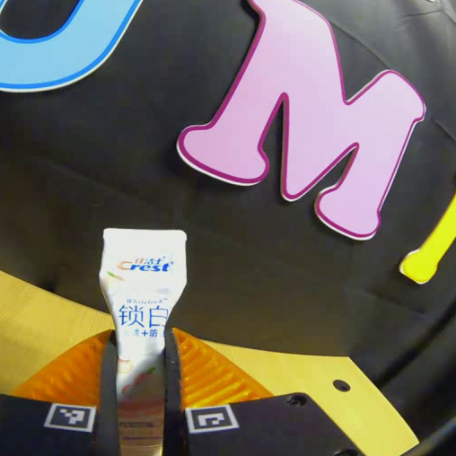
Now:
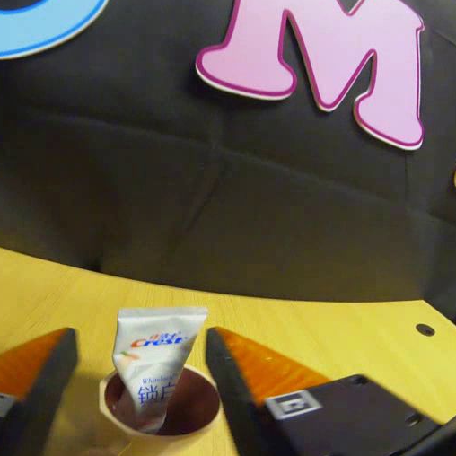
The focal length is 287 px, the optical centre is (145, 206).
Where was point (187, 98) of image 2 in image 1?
[162, 168]
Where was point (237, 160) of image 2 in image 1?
[192, 228]
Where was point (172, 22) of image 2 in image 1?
[169, 89]
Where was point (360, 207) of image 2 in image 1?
[297, 282]
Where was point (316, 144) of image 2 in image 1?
[269, 226]
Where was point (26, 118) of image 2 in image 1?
[10, 150]
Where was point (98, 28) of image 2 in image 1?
[95, 79]
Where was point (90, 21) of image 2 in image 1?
[90, 71]
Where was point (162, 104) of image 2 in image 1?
[137, 168]
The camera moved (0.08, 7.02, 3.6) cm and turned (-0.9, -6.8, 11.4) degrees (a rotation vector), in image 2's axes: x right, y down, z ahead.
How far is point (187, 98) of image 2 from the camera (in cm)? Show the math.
Match in image 1: (162, 168)
Lens distortion: too large to triangulate
Estimated depth: about 29.0 cm
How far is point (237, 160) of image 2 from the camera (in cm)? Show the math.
Match in image 1: (192, 228)
Lens distortion: too large to triangulate
Estimated depth: about 31.3 cm
